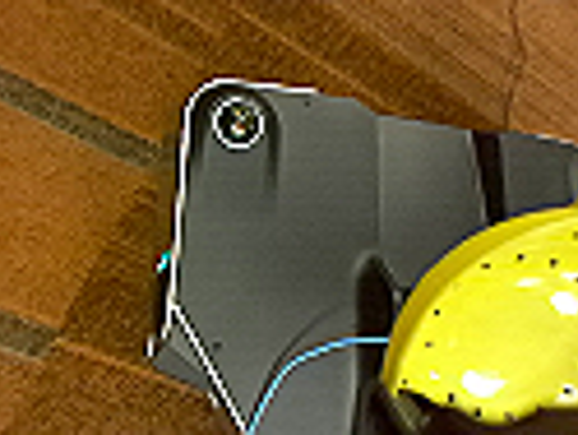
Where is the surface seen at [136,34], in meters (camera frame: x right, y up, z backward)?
(-0.250, 0.301, -0.703)

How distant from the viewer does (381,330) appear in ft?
1.37

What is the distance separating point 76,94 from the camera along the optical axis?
26.52 inches

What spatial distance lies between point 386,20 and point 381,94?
157mm

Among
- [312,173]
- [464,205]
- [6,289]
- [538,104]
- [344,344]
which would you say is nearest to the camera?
[344,344]

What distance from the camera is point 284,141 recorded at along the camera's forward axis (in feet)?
1.49

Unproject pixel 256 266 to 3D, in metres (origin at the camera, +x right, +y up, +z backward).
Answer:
(-0.031, -0.048, -0.413)

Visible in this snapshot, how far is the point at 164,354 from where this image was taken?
0.39 m

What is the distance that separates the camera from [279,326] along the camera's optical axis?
15.83 inches

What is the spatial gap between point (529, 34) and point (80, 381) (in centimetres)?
115.5

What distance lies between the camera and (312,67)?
0.80m

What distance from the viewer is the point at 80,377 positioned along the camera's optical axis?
650 mm

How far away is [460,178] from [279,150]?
272 mm

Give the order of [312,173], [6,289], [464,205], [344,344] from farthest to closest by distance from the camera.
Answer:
[6,289]
[464,205]
[312,173]
[344,344]

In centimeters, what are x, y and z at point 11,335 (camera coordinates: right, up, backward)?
(-40.1, -17.1, -62.9)

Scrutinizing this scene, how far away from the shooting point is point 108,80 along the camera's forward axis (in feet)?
2.26

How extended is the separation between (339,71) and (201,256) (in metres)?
0.55

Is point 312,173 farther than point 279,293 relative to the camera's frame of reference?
Yes

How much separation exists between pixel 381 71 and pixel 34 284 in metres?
0.72

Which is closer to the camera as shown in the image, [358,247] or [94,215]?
[358,247]

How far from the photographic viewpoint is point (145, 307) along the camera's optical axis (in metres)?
0.68

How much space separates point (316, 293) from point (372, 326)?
0.07 meters

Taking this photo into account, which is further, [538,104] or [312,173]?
[538,104]
